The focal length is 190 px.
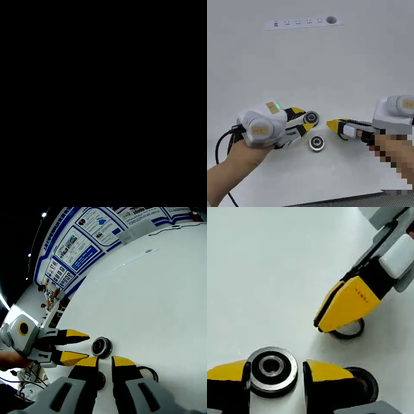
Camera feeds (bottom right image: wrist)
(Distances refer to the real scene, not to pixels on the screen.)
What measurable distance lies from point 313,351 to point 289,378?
49mm

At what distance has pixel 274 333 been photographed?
7.62 inches

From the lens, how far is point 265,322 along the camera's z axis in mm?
203

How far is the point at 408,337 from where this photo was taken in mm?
209

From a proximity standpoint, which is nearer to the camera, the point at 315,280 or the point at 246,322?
the point at 246,322

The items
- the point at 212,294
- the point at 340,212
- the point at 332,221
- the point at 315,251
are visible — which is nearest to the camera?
the point at 212,294

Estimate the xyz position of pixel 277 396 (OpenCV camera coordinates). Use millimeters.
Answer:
(-24, 71, 143)

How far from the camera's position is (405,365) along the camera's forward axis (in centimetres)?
18.1

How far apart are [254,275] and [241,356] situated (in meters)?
0.136

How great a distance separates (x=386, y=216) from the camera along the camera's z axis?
167mm

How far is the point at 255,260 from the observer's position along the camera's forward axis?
0.960ft

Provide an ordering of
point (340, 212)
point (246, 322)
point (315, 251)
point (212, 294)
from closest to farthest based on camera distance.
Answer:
point (246, 322) → point (212, 294) → point (315, 251) → point (340, 212)

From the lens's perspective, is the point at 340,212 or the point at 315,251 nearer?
the point at 315,251

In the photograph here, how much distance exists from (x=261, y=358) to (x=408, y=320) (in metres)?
0.190

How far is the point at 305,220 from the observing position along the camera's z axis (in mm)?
469

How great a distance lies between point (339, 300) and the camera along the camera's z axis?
0.474 feet

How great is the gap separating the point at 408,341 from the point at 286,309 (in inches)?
5.99

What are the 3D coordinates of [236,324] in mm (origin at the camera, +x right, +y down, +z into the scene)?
(-79, 17, 193)

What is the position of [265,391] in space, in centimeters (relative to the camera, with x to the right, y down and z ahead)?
(-3.1, 6.2, 13.2)

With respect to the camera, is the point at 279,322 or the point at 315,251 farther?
the point at 315,251

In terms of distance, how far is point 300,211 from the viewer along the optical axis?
1.750ft

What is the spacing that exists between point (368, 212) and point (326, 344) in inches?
5.74

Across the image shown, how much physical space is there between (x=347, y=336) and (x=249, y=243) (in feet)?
0.850
